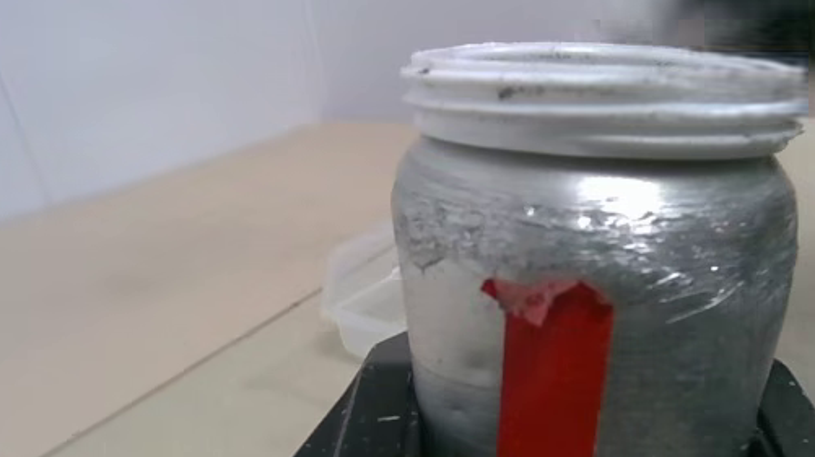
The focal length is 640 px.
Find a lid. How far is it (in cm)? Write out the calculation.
Location: (545, 98)
Endpoints: (408, 93), (806, 108)
Size in the image = √((806 − 408)² + (108 − 93)²) = 398 px
Real size ≈ 3.8 cm
Distance = focal length × real size ÷ size in the image = 640 × 3.8 ÷ 398 = 6.1 cm
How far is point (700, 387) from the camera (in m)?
0.060
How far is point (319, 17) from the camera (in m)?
0.821
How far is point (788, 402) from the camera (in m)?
0.074
